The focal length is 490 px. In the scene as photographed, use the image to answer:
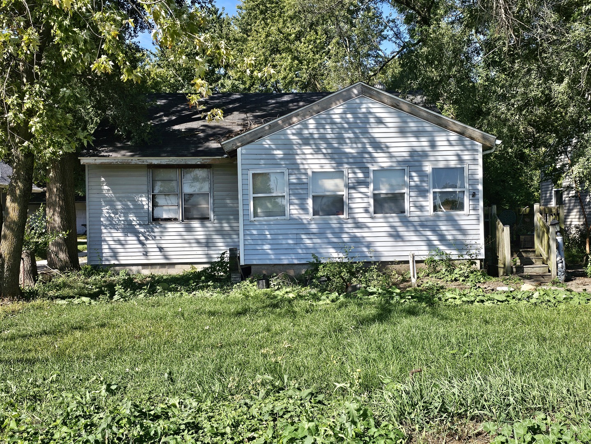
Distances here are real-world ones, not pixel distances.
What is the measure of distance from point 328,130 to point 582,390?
859 centimetres

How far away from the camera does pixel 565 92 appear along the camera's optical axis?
12.2 metres

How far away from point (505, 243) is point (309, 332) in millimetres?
6719

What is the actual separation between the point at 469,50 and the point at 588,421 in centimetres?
1438

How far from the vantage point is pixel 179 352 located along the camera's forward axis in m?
5.81

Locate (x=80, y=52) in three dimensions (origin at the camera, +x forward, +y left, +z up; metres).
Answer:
(7.96, 3.50, 2.76)

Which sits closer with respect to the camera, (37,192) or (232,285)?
(232,285)

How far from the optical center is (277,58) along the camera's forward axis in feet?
97.6

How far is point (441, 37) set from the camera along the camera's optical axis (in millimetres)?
15070

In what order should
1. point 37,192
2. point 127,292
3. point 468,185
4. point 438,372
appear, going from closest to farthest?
point 438,372, point 127,292, point 468,185, point 37,192

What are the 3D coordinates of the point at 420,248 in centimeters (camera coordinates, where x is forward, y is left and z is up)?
(1176, -301, -62)

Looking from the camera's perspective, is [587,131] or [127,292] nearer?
[127,292]

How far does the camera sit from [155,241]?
43.9 feet

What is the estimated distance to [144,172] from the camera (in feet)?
44.0

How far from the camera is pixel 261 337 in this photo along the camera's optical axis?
249 inches

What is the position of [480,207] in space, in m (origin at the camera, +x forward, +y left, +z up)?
(11.72, -4.43, 0.35)

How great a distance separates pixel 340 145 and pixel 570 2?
7660 mm

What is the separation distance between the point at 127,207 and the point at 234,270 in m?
4.26

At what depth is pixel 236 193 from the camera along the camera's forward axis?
13.6 m

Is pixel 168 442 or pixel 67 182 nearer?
pixel 168 442

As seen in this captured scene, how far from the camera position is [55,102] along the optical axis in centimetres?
877

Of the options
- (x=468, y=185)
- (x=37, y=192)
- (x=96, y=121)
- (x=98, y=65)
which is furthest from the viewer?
(x=37, y=192)

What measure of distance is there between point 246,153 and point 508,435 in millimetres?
9226
